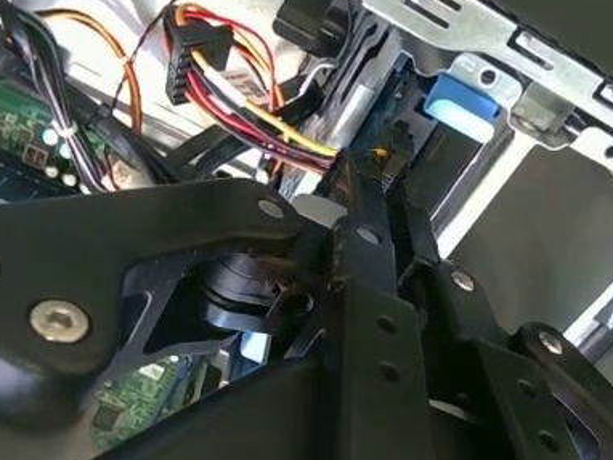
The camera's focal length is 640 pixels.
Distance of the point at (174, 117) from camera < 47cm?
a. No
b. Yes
b.
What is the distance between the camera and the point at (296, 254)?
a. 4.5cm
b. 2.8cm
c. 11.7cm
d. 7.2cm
c.
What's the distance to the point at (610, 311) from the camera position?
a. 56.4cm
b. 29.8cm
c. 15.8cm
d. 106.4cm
c.
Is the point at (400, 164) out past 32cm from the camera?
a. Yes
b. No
b.
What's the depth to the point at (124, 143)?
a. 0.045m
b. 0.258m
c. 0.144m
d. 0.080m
b.
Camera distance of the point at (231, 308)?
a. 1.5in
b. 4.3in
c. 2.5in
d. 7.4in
b.
